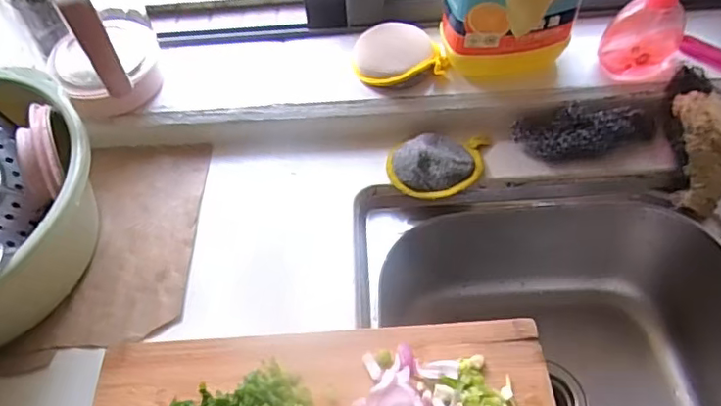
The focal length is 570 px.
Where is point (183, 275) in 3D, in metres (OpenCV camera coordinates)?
(-0.183, 0.075, 0.591)

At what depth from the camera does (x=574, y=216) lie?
78.2 cm

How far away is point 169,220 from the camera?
633 millimetres

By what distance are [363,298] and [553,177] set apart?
0.260m

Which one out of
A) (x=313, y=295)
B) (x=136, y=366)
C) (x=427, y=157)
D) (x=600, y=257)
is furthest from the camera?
(x=600, y=257)

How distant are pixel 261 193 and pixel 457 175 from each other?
225mm

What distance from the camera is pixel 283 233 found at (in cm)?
62.5

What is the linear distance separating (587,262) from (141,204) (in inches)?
23.22

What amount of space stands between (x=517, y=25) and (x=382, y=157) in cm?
20.4

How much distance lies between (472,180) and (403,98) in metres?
0.126

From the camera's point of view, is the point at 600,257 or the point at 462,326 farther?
the point at 600,257

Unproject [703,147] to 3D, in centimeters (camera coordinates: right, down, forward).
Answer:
(36.5, -5.9, 60.5)

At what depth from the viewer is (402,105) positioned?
0.665m

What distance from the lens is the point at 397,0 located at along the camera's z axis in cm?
70.5

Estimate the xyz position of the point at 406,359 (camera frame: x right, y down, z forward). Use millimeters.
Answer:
(40, 137, 498)

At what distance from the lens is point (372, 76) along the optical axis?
668 millimetres

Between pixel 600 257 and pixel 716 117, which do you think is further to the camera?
pixel 600 257

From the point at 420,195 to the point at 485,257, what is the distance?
0.202m

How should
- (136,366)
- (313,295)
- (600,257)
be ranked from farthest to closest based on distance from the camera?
(600,257) → (313,295) → (136,366)

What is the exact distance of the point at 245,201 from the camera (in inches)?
25.48

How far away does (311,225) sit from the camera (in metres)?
0.631

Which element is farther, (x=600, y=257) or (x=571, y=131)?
(x=600, y=257)

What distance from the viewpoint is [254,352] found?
0.516 metres
